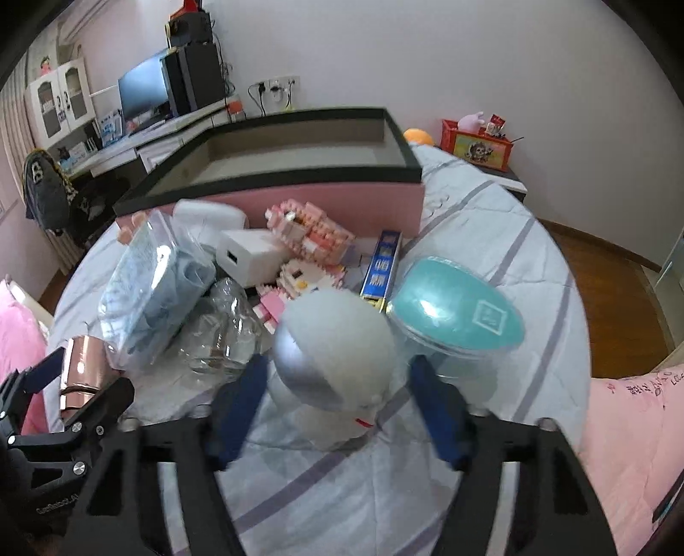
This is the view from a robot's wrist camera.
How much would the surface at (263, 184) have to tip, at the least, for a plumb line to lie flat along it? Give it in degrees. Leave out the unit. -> 13
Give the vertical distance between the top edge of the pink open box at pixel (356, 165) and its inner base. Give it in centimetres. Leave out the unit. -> 5
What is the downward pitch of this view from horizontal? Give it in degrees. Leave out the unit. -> 47
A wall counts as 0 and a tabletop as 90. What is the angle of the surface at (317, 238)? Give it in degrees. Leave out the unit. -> 54
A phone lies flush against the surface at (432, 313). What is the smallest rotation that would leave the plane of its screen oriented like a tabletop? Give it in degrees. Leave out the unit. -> 11
